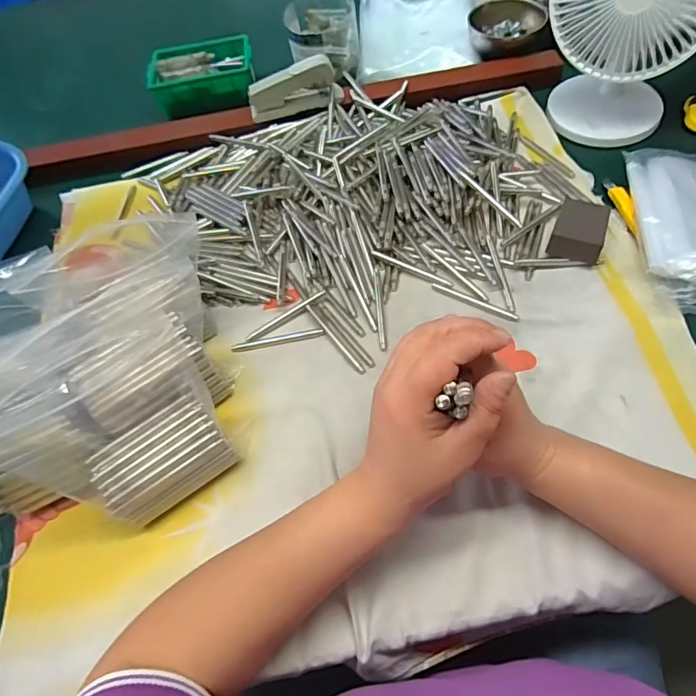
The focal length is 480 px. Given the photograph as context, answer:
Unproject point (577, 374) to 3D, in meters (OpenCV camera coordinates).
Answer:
(0.207, 0.024, 0.418)

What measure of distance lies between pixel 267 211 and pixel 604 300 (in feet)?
1.29

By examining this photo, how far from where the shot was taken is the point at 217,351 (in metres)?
0.49

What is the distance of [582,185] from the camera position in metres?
0.54

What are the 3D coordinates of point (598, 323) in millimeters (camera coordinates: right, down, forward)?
(238, -23, 439)

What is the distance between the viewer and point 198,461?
39.6cm

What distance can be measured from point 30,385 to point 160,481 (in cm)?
11.5

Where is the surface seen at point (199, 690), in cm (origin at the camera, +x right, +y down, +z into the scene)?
(-8.3, 19.5, 28.2)

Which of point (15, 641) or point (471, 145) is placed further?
point (471, 145)

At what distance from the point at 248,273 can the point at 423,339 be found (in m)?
0.32

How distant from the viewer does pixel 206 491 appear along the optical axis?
0.42 m

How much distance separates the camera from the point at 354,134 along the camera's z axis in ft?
2.02

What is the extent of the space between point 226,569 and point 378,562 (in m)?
0.11

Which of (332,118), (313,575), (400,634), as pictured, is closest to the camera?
(313,575)

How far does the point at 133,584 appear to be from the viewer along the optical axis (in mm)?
396

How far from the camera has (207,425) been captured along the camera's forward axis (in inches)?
15.68

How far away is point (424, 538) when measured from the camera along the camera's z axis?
37.0 centimetres

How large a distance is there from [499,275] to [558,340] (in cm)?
9.0

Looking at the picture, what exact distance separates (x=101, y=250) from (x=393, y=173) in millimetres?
369

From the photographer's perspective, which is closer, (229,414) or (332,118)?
(229,414)

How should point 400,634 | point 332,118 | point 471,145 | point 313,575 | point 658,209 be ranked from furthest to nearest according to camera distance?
point 332,118, point 471,145, point 658,209, point 400,634, point 313,575

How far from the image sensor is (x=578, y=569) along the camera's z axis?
34.0 centimetres

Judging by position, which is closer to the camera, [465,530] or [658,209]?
[465,530]
